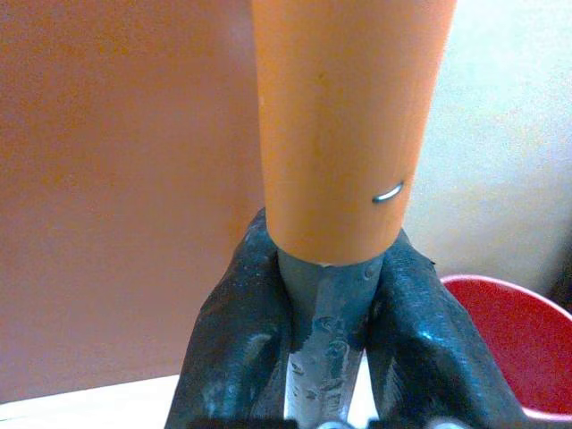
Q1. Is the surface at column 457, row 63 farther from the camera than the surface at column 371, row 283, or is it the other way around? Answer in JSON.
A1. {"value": "surface at column 457, row 63"}

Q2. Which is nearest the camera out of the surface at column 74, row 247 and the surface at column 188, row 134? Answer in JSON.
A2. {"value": "surface at column 188, row 134"}

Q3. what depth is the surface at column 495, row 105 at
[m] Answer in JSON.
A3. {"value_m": 0.532}

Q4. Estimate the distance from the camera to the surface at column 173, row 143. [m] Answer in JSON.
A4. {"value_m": 0.476}

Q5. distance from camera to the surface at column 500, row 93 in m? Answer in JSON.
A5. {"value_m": 0.521}

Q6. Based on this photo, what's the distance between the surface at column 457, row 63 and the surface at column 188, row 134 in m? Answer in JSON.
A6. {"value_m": 0.366}

